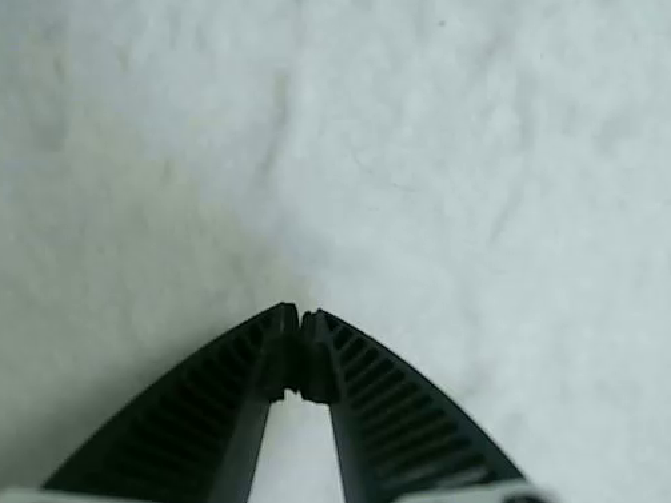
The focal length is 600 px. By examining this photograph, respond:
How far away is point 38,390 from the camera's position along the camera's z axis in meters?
0.126

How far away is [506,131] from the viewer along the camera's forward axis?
0.143 m

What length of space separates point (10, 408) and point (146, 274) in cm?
3.8

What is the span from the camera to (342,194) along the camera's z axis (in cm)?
13.7

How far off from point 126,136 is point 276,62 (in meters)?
0.037

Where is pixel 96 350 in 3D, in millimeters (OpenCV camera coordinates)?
(-50, 21, 128)

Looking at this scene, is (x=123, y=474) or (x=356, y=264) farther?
(x=356, y=264)

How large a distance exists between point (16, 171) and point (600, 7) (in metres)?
0.141

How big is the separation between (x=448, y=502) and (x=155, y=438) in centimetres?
4.4

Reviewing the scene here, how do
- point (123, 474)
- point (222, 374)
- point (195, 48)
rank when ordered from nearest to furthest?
1. point (123, 474)
2. point (222, 374)
3. point (195, 48)

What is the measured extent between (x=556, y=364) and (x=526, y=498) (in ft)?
0.223

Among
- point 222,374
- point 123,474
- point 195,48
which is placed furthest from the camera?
point 195,48

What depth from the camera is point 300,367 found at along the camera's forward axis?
123 millimetres

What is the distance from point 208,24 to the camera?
0.135 metres

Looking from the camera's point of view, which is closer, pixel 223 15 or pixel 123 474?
pixel 123 474

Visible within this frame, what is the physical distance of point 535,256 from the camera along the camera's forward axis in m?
0.142

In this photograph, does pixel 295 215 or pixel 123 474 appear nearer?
pixel 123 474

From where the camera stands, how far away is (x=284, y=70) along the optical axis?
0.449 ft

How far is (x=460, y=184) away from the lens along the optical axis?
140mm

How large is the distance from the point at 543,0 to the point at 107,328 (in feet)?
0.416

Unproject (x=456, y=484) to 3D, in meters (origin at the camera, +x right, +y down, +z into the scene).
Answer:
(0.017, 0.033, 0.084)

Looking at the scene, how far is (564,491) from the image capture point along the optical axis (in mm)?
139

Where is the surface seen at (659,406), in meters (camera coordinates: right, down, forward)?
(0.077, 0.037, 0.144)
